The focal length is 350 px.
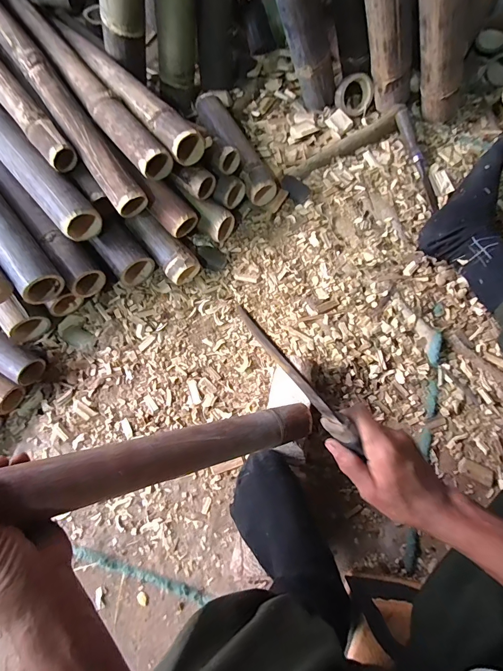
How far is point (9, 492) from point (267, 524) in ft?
1.031

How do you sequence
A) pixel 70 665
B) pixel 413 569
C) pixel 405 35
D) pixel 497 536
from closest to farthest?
pixel 70 665 < pixel 497 536 < pixel 413 569 < pixel 405 35

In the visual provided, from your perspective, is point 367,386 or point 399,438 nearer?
point 399,438

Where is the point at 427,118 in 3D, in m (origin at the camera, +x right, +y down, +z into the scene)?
(0.362, -0.447, 0.724)

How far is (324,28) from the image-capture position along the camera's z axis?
0.636 m

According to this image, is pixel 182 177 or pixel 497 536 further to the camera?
pixel 182 177

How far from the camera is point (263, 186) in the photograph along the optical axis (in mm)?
639

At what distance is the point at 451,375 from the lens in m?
0.604

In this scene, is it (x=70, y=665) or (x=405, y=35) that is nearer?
(x=70, y=665)

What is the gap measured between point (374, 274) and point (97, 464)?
541 millimetres

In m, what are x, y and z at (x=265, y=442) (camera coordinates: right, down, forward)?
(0.018, 0.141, 0.463)

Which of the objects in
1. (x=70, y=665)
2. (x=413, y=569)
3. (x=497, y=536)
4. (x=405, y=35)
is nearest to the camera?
(x=70, y=665)

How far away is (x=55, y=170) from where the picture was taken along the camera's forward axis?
1.874 ft

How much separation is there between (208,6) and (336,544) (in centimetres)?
95.4

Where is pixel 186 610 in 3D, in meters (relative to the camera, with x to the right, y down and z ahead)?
(-0.097, 0.408, 0.524)

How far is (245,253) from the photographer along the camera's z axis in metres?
0.672

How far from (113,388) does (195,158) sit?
40.8 centimetres

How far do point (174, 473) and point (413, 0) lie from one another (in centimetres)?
78.6

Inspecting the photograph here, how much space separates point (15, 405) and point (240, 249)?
0.478m

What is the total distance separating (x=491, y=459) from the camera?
57.4cm

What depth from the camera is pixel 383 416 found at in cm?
59.3

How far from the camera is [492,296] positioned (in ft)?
1.873

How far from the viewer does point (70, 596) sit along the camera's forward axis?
303 mm
